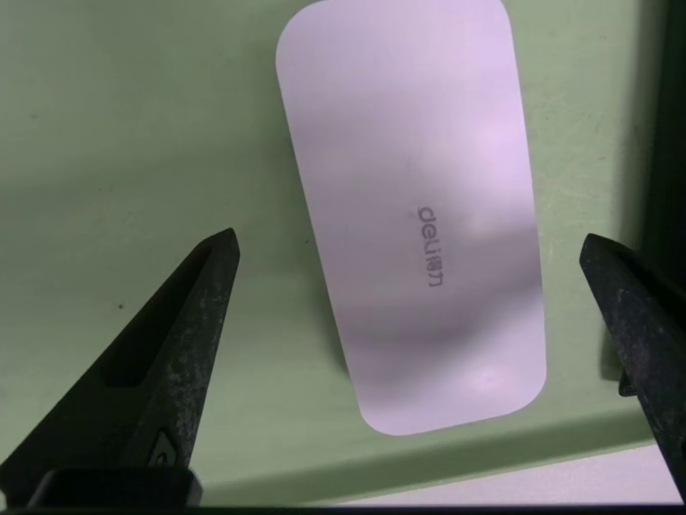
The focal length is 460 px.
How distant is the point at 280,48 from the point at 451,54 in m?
0.04

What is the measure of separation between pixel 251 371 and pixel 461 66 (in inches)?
4.85

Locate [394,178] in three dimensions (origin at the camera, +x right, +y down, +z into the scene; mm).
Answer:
(14, -21, 121)

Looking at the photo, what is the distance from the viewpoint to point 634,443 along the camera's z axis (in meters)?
0.17

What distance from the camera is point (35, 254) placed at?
159 millimetres

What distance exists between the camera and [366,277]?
128mm

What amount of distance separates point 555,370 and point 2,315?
0.20 meters

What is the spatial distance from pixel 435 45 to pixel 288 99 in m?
0.04

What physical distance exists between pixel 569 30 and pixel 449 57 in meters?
0.05

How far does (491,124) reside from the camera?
0.390ft

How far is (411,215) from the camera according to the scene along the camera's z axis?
4.84 inches

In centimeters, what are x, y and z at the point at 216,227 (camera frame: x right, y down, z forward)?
(-4.2, -1.0, 15.7)

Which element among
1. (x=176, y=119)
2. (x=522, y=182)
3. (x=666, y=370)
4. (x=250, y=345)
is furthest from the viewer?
(x=250, y=345)

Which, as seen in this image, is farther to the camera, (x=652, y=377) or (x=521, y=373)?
(x=521, y=373)

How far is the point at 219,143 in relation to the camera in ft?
0.49

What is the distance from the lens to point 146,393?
74 millimetres

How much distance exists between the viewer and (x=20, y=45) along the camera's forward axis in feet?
0.47

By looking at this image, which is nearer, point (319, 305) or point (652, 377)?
point (652, 377)

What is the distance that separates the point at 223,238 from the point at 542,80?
11.0cm

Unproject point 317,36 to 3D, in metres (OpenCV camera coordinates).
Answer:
(-0.006, -0.056, 0.117)

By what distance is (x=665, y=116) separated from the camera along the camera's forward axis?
13.4cm

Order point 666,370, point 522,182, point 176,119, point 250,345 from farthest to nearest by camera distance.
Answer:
1. point 250,345
2. point 176,119
3. point 522,182
4. point 666,370
